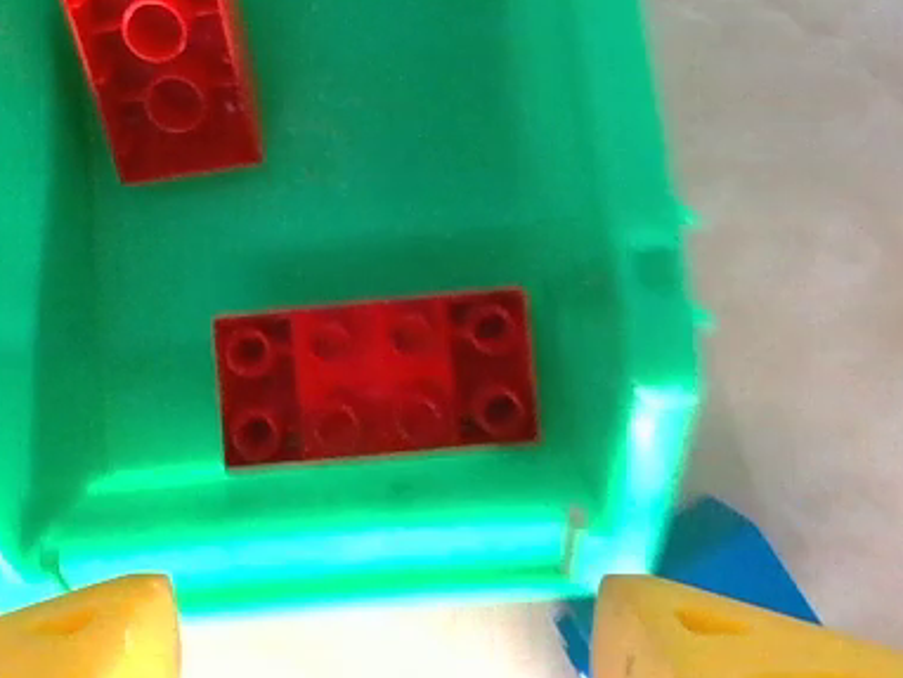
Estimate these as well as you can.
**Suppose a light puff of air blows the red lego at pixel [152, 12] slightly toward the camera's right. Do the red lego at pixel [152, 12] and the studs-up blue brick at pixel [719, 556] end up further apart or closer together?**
closer together

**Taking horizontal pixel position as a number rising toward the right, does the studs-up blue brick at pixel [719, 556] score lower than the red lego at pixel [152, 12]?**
no

